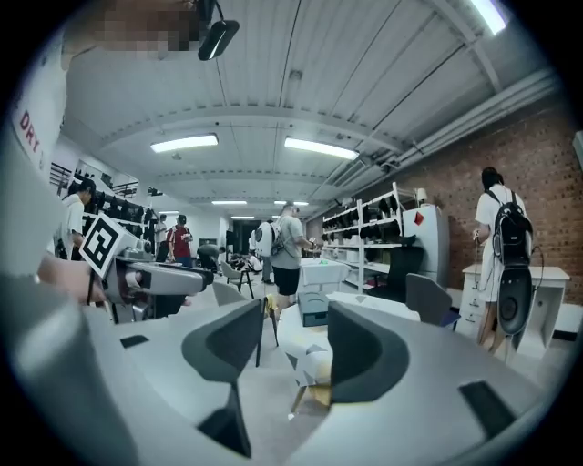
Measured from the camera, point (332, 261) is two hundred centimetres away.
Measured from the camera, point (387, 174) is two hundred fifty-one centimetres away.
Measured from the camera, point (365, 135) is one hundred seventy-five centimetres away.
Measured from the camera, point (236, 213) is four hundred ninety-one centimetres away.
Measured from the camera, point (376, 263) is two hundred fifty-seven centimetres away.
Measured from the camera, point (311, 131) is one hundred ninety-nine centimetres away.
